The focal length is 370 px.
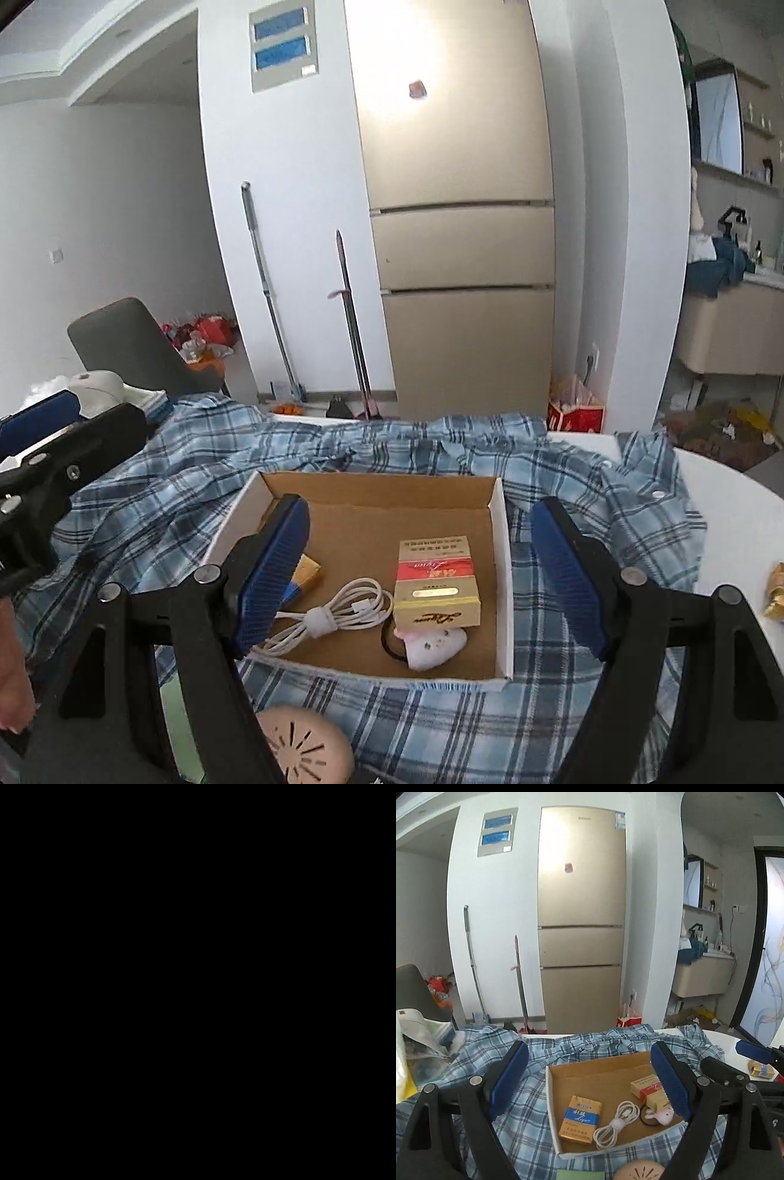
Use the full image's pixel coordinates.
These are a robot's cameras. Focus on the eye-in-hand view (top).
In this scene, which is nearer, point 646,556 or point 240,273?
point 646,556

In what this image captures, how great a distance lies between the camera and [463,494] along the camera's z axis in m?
0.328

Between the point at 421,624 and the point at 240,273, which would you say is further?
the point at 240,273

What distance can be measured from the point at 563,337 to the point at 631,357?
50.0 centimetres

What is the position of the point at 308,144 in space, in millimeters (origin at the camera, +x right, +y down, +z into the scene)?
(-376, -1062, 1309)

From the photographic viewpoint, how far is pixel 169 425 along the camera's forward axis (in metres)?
0.456

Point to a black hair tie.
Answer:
[388, 641]

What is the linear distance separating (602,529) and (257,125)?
1.854 metres

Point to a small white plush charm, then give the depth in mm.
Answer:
(435,644), 203 mm

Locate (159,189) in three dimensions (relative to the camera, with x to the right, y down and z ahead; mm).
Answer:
(-1982, -1704, 2318)

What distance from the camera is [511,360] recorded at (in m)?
1.129

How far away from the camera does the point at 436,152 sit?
85.0 cm

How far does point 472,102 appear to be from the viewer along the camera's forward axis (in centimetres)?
75.0

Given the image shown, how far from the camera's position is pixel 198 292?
117.35 inches

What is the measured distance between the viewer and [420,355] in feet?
3.899

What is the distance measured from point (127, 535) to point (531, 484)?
0.434 meters

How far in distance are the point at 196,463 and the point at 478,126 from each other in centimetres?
99.7

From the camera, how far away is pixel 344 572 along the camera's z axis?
11.45 inches

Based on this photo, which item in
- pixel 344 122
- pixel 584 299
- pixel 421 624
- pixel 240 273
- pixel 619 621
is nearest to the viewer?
pixel 619 621
